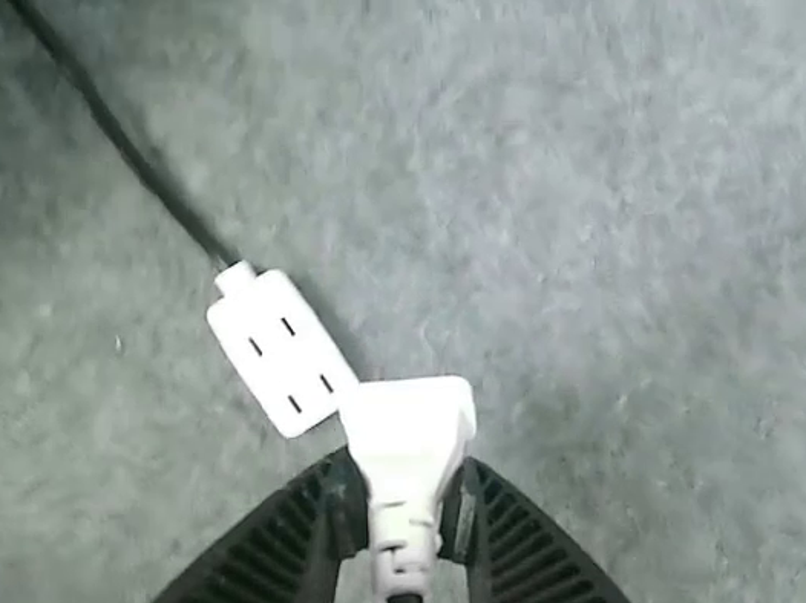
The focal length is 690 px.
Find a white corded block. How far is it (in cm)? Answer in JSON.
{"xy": [411, 429], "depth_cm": 12.2}
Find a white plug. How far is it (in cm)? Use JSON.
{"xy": [291, 366], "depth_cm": 21.8}
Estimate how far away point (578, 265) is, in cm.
25.8
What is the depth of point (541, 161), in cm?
24.9
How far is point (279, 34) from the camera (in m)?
0.22
